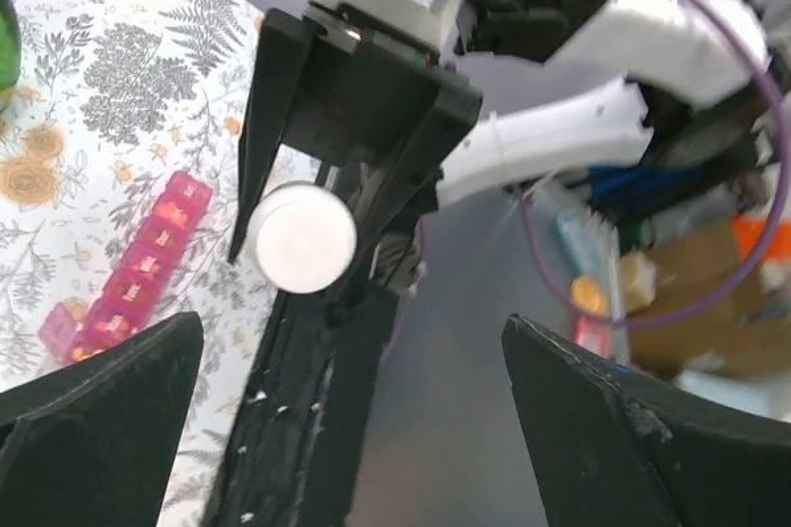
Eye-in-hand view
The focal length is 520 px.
### Relative to the hand, does the pink pill organizer @ (144, 273) fall on the left or right?
left

### how much further forward from the fingertips to the pink pill organizer @ (144, 273)
(Unit: centimeters) Just the number.
18.2

